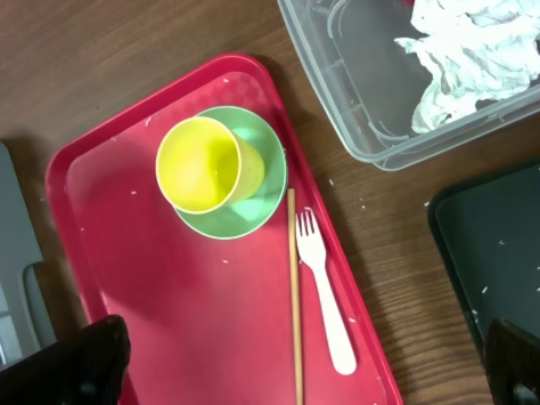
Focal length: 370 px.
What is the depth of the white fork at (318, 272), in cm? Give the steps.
True size ≈ 15.9 cm
Edges: (300, 213), (350, 373)
Size in the image = √((350 − 300)² + (373 − 213)²) = 168 px
Depth = focal length × true size ÷ size in the image = 370 × 15.9 ÷ 168 = 35.0 cm
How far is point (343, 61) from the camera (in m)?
0.350
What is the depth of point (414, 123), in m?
0.320
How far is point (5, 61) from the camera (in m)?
0.463
